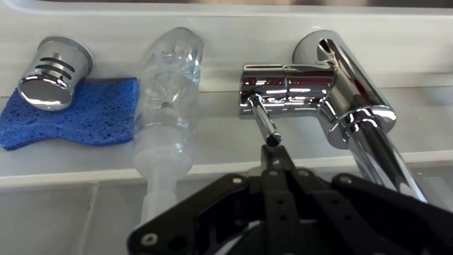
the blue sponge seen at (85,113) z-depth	0.234 meters
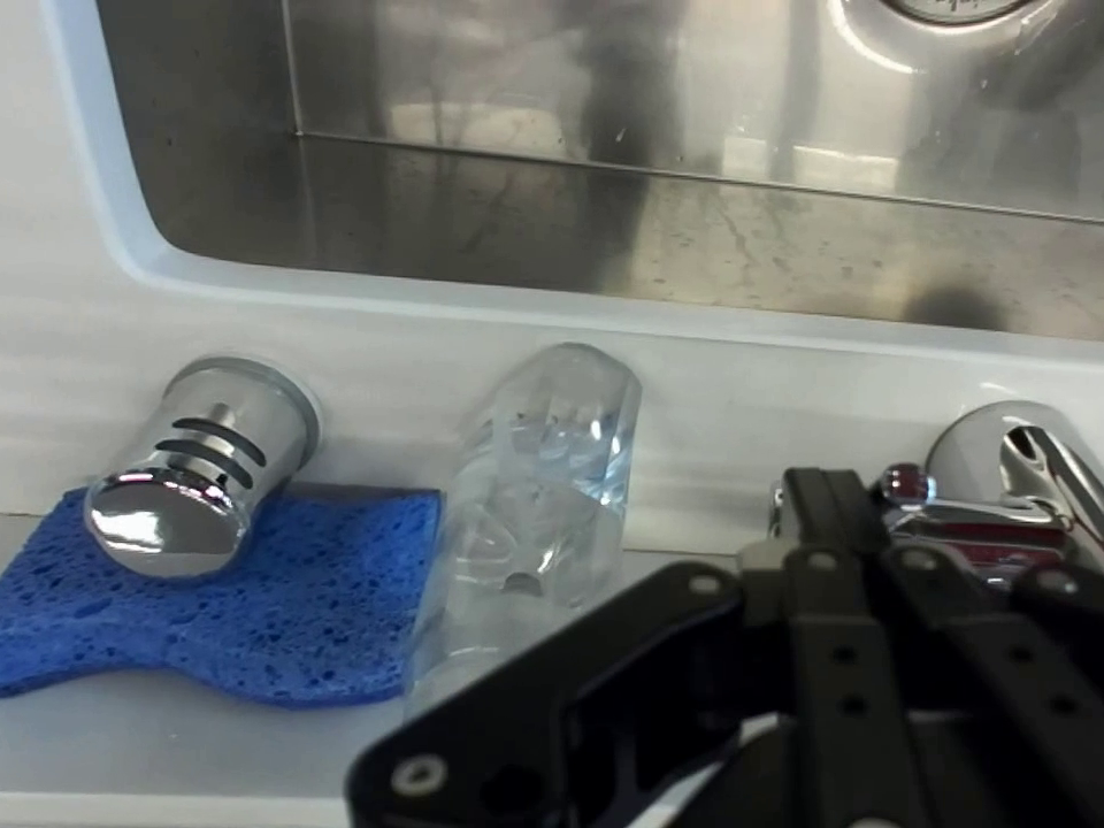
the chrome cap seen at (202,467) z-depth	0.221 meters
